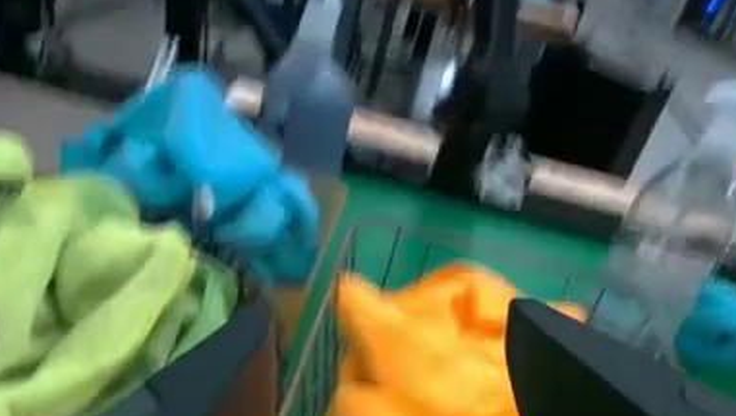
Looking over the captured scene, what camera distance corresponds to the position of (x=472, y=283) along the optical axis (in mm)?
433

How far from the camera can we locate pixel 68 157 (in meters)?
0.548

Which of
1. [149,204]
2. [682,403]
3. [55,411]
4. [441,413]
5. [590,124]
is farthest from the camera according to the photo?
[590,124]

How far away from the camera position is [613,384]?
0.074 m

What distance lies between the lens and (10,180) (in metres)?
0.346

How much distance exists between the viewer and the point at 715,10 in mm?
4655

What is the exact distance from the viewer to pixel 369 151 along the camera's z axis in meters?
0.843

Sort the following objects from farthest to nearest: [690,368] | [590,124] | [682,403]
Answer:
1. [590,124]
2. [690,368]
3. [682,403]

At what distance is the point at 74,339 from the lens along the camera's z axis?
264 millimetres

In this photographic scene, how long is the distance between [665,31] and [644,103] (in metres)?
2.608

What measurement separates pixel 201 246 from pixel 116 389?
0.498 feet

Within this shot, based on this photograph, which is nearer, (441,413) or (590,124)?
(441,413)

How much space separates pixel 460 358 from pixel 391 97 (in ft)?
8.760

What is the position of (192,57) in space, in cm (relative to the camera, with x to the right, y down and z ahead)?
(-21.3, -18.2, 75.1)

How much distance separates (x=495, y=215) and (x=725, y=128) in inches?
12.49

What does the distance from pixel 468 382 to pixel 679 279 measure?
24.9 centimetres

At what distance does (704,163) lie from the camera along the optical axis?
508mm

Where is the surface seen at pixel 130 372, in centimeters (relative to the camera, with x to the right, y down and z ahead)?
(-11.6, 8.0, 29.5)

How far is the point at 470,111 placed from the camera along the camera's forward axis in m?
0.720

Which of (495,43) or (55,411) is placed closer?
(55,411)

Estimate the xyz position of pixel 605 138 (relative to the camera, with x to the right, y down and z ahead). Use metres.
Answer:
(0.970, -0.283, 2.649)

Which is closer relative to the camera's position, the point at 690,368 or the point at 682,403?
the point at 682,403
